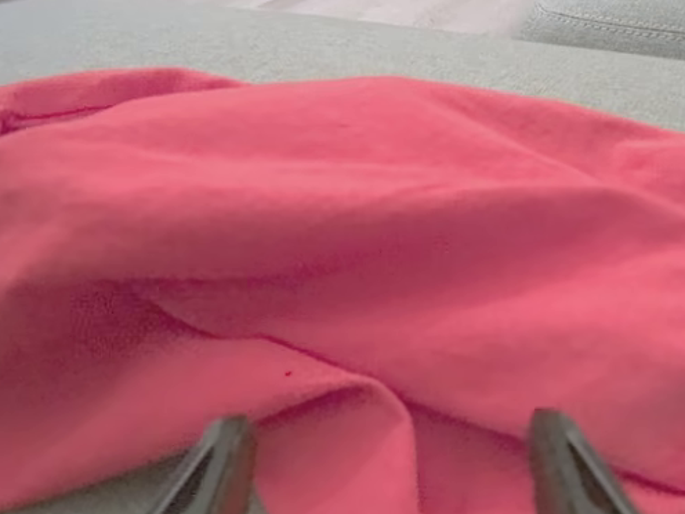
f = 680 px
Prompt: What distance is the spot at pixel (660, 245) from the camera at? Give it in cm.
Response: 11.9 cm.

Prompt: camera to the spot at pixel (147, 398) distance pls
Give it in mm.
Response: 142 mm.

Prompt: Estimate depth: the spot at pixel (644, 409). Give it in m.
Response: 0.100 m.

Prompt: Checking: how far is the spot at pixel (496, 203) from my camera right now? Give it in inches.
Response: 4.9 in.

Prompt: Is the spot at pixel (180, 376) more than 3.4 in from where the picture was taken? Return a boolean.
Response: True

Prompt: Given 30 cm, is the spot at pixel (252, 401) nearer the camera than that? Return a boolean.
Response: True

